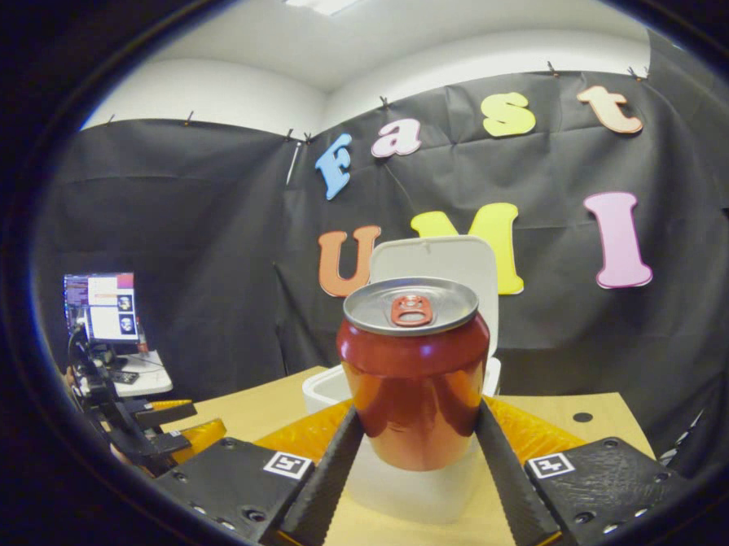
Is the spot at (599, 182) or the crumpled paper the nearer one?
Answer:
I don't see any crumpled paper in this image.
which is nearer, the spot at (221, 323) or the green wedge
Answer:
This image doesn't seem to have a green wedge in it.
